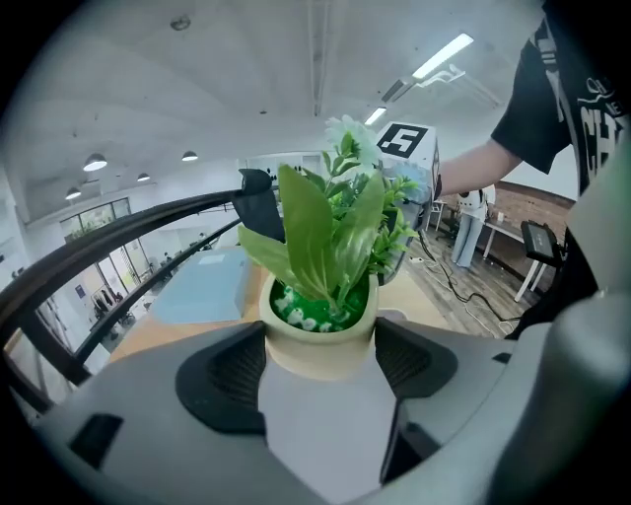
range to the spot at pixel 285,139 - 450 centimeters.
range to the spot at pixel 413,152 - 12 centimeters.
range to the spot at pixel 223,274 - 37 centimeters.
